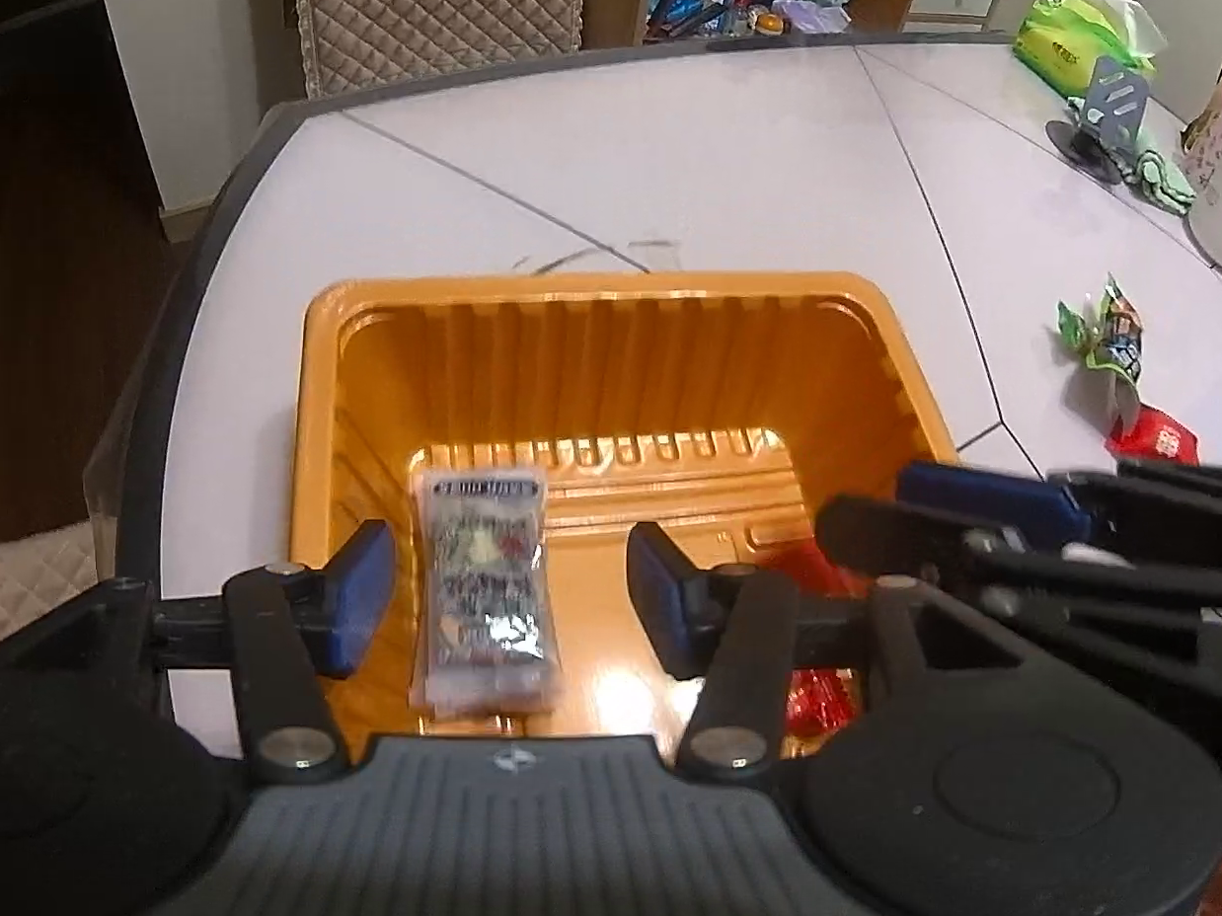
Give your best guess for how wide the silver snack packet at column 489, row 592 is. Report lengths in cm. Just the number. 4.1
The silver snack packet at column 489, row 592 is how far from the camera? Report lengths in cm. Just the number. 22.7
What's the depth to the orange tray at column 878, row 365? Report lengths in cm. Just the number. 25.0
